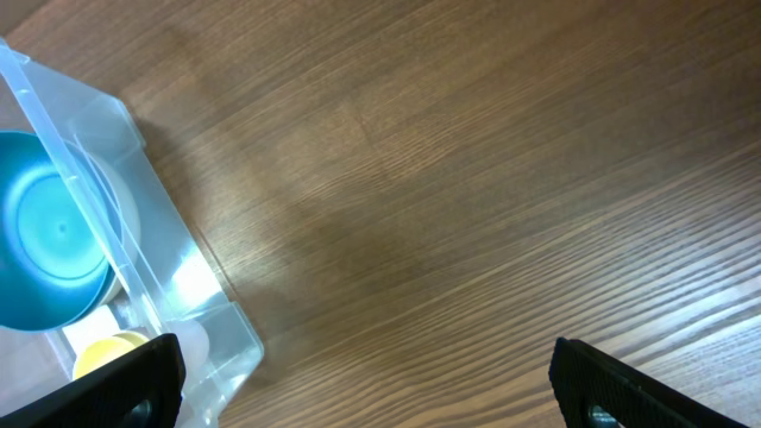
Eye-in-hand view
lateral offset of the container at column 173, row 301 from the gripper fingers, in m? Left 0.182 m
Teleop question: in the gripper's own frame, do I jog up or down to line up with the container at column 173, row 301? Down
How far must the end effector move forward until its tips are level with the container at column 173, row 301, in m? 0.204 m
